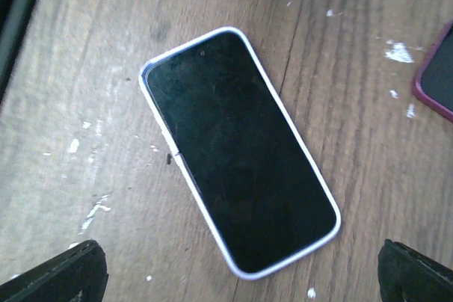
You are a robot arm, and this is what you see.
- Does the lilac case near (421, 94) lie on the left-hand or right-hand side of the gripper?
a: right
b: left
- a
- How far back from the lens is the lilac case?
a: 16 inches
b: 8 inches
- b
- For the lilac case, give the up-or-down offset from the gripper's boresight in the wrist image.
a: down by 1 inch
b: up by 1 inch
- b
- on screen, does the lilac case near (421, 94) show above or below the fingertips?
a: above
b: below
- a
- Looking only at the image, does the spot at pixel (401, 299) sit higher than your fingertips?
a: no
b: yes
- a
